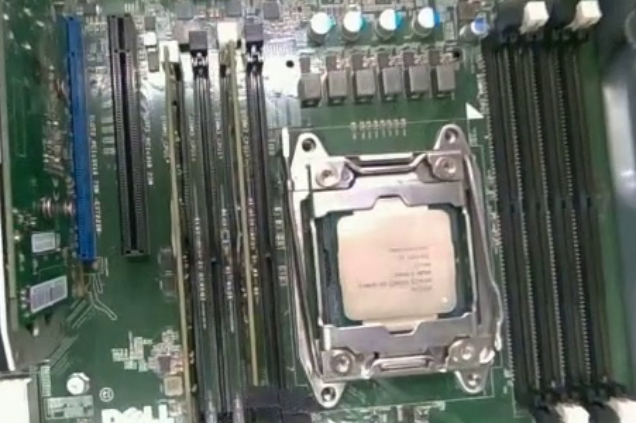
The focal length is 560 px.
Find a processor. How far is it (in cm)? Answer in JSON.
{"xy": [394, 261], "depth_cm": 20.6}
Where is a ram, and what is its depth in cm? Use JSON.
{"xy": [246, 248], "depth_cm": 21.0}
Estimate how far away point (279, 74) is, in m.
0.215
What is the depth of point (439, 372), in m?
0.210
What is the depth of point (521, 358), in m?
0.210
